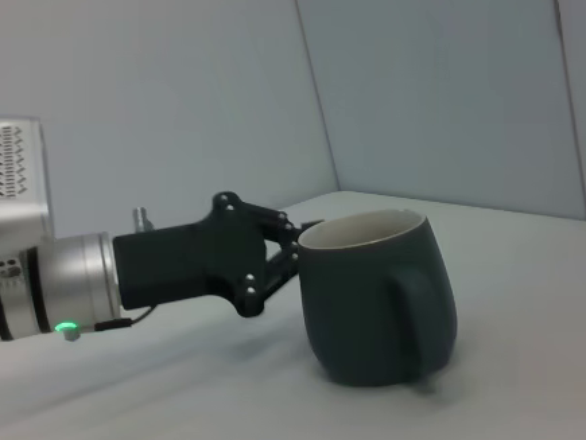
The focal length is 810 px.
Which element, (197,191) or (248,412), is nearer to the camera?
(248,412)

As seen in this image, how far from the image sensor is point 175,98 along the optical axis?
968 millimetres

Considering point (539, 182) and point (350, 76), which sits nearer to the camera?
point (539, 182)

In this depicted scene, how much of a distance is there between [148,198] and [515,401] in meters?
0.62

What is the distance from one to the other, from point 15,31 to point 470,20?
480 millimetres

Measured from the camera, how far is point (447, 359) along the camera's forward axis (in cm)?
48.7

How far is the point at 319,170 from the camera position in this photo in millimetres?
1067

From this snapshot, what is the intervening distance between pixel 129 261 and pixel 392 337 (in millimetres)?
170

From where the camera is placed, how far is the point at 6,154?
483 mm

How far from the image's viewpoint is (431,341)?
0.47m

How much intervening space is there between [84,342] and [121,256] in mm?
199

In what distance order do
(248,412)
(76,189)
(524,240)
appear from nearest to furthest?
(248,412) → (524,240) → (76,189)

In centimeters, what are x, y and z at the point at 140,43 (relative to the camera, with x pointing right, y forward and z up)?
(-17.6, 94.0, 20.4)

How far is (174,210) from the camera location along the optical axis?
3.237 ft

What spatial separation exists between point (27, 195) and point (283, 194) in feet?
1.96

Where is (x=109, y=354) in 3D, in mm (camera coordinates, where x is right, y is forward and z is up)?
(-143, 646, -105)

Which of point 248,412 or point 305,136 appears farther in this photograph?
point 305,136

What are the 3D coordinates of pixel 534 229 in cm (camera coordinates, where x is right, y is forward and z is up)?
(21.2, 72.0, -0.8)

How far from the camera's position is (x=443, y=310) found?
0.48 metres

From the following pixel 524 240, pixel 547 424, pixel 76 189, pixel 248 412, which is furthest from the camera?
pixel 76 189

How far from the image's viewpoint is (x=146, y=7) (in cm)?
93.6

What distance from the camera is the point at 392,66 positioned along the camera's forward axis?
0.88m

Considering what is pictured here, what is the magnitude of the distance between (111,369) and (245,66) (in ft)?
1.63
